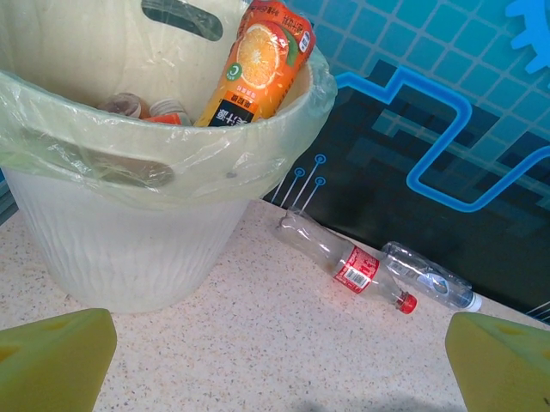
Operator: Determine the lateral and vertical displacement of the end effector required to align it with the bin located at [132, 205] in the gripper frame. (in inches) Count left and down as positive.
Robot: (+4.0, +1.3)
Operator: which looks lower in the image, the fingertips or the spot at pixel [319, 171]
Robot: the fingertips
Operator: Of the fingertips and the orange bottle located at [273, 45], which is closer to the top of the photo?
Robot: the orange bottle located at [273, 45]
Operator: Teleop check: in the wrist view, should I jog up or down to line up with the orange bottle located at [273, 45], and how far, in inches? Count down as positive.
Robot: -2.6
